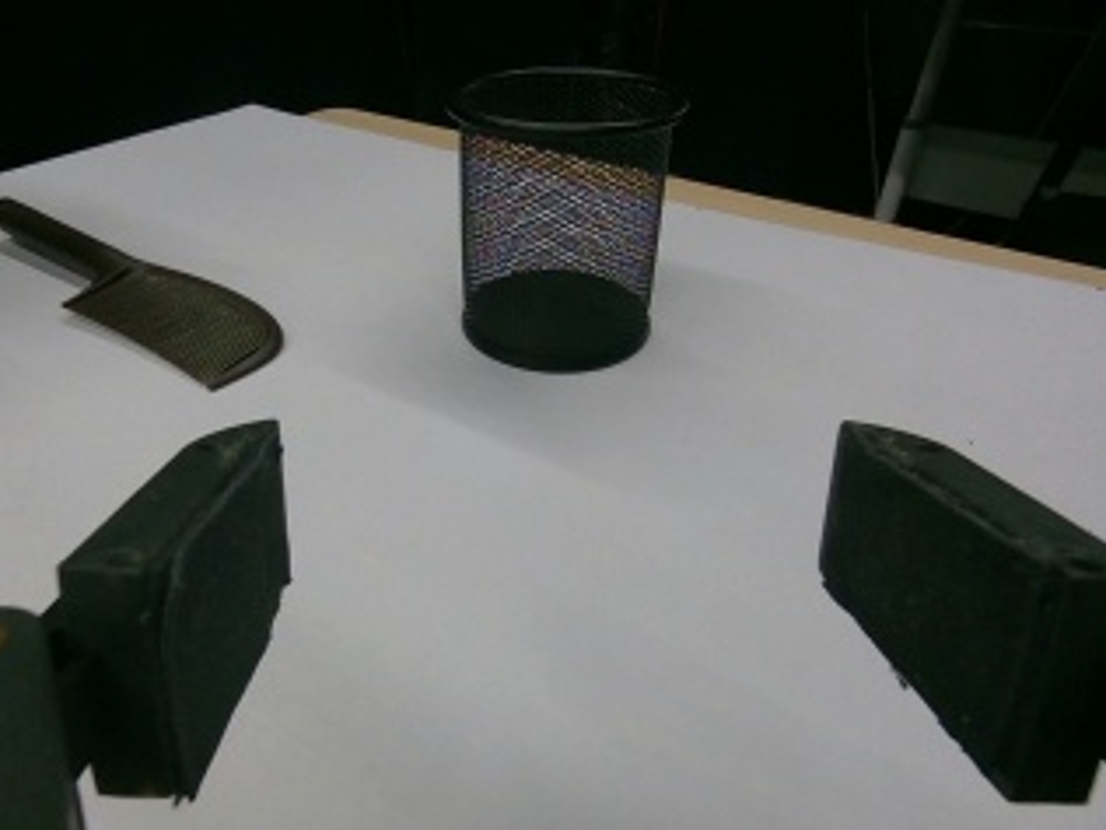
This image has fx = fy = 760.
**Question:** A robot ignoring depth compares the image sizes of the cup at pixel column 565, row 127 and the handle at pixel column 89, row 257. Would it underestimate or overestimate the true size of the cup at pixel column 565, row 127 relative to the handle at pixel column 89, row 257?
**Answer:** overestimate

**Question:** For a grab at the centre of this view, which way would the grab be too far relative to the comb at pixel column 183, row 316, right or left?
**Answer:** right

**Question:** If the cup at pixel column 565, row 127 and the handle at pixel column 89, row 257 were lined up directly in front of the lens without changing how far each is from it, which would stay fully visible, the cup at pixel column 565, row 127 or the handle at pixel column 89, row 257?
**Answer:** the cup

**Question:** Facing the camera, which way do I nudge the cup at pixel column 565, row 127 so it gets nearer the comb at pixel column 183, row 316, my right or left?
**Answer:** right

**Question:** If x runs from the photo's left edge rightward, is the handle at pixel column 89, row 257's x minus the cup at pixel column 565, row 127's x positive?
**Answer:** no

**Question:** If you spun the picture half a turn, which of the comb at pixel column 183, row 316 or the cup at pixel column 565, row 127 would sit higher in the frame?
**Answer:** the comb

